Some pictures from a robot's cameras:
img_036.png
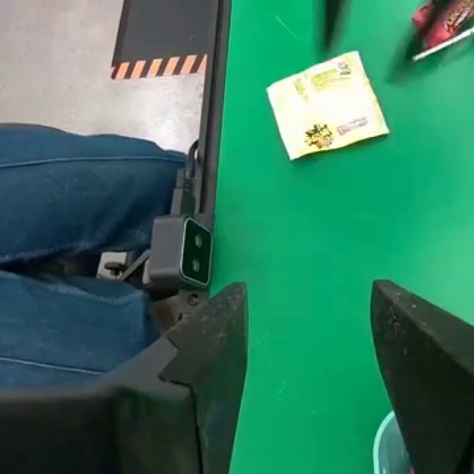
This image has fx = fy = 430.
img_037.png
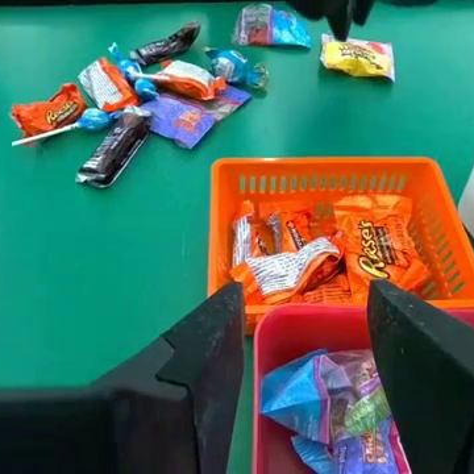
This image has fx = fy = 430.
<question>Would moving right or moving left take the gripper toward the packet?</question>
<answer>right</answer>
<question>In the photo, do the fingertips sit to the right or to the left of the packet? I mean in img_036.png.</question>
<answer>left</answer>
